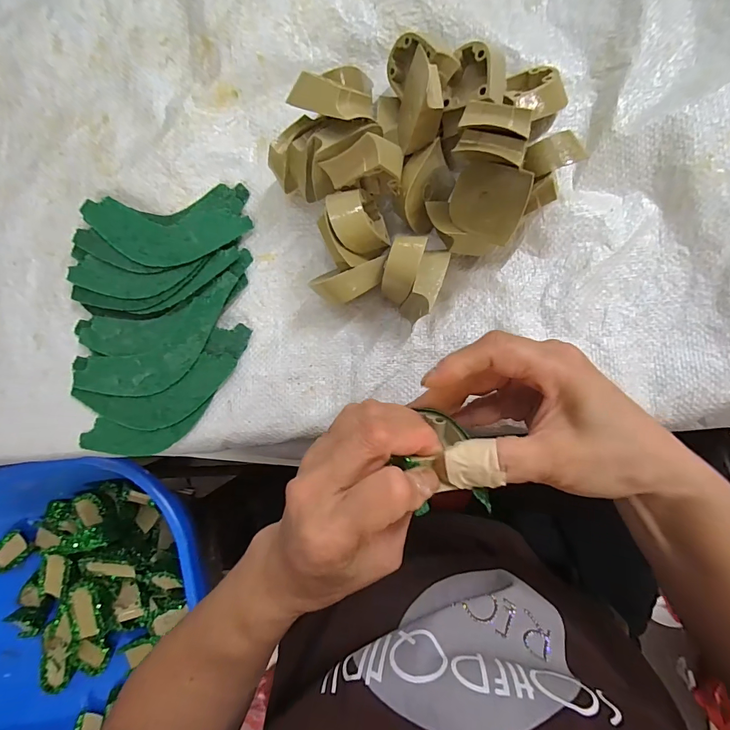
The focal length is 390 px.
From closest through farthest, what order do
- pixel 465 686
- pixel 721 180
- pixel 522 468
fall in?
pixel 522 468, pixel 465 686, pixel 721 180

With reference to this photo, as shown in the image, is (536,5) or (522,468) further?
(536,5)

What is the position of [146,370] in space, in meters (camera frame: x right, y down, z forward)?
(-0.170, 0.004, 0.303)

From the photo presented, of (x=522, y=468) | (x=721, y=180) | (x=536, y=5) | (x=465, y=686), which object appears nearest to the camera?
(x=522, y=468)

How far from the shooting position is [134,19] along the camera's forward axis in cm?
33.4

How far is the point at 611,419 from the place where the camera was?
17.7 centimetres

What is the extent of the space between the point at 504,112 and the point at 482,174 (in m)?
0.03

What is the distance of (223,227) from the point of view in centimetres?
30.6

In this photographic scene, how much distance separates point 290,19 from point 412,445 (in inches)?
13.56

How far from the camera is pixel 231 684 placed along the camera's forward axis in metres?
0.22

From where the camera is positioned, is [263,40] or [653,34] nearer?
[653,34]

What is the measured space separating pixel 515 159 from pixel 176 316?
0.851 ft

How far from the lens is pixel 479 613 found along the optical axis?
241 mm

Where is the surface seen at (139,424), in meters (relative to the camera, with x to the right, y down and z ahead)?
(-0.173, 0.046, 0.300)

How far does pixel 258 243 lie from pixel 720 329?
0.33 meters

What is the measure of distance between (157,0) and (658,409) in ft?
1.68

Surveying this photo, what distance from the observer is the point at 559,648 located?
0.24m

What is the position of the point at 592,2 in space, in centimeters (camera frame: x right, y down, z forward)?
(17.0, -27.0, 29.1)

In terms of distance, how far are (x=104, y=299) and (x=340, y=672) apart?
0.31 meters

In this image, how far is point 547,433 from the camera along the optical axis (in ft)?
0.60

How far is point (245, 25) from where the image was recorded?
31.0cm

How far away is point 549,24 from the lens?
0.30 meters

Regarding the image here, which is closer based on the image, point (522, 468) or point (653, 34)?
point (522, 468)
